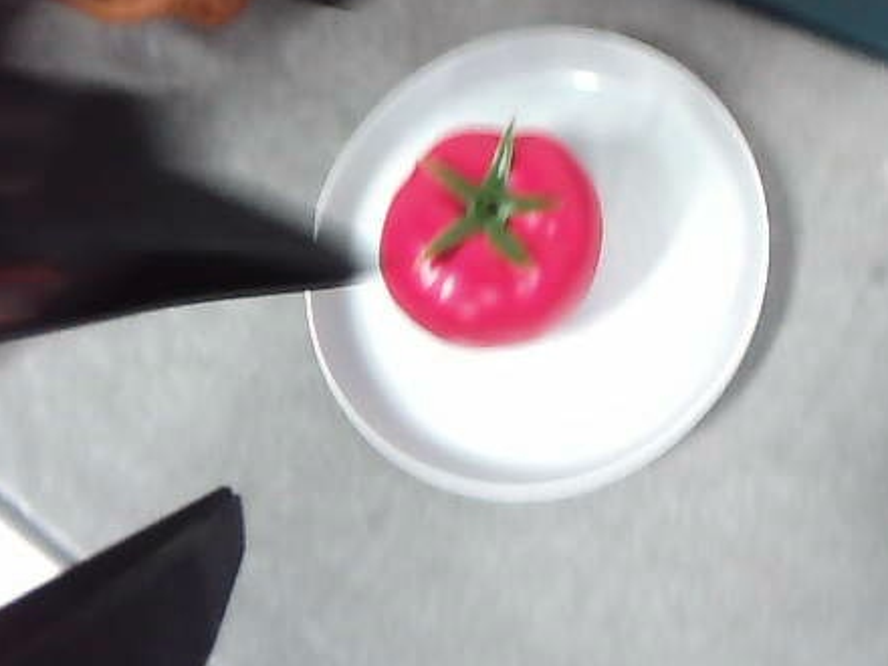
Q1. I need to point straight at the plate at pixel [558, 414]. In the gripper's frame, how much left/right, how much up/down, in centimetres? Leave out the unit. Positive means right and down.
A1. -0.8, 9.5

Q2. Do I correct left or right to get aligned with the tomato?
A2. left

